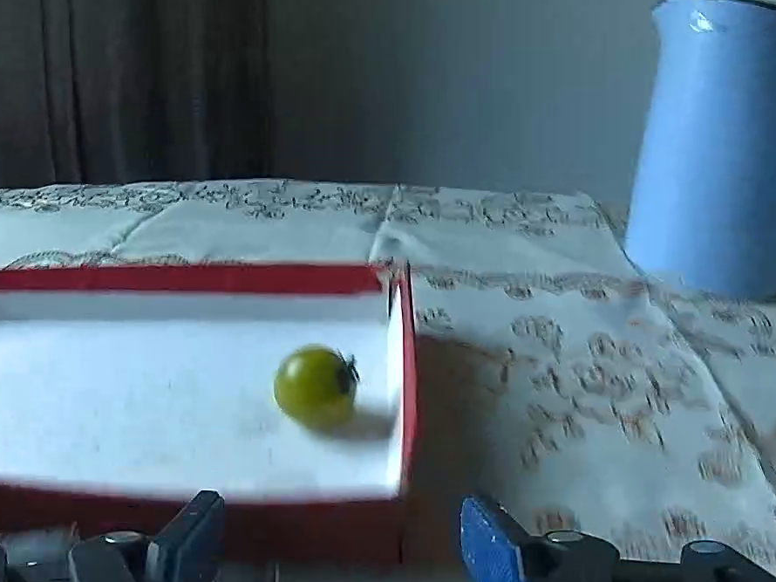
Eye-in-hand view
The physical width of the green fruit located at (314, 387) comes out to 1.4 inches.
The blue kettle has a depth from the camera of 16.3 inches.
